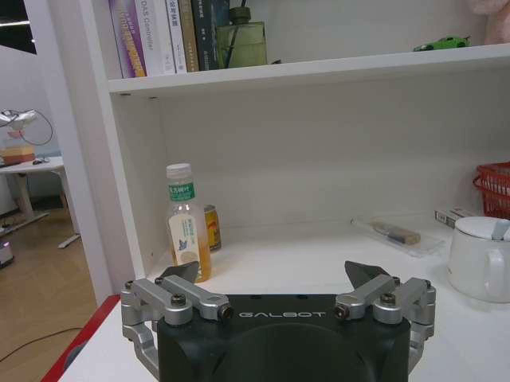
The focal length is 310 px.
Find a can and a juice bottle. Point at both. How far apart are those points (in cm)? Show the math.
Can: pixel (211, 215), depth ≈ 63.8 cm
Juice bottle: pixel (185, 219), depth ≈ 50.8 cm
Gap across the image ≈ 2.4 cm
Depth gap = 63.8 - 50.8 = 13.0 cm
Distance = sqrt(gap across the image^2 + depth gap^2) = sqrt(2.4^2 + 13.0^2) = 13.2 cm
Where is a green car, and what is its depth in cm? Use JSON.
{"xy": [449, 43], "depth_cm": 49.5}
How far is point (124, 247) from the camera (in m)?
0.816
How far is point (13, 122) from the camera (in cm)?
234.0
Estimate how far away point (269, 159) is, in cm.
74.6
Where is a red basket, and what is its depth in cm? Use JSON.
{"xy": [492, 179], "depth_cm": 66.4}
